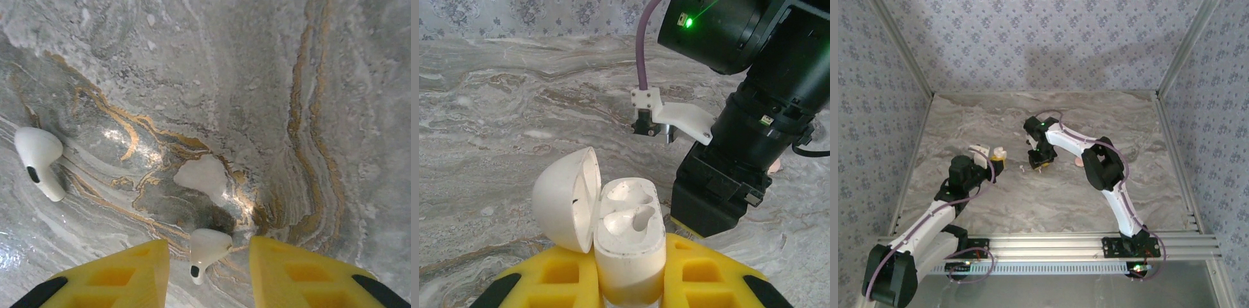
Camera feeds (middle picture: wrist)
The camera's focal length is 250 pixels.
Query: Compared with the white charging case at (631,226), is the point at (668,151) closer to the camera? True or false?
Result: false
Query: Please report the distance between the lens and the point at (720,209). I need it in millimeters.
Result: ~204 mm
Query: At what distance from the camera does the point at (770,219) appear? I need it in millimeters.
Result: ~311 mm
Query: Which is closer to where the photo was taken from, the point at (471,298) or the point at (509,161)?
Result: the point at (471,298)
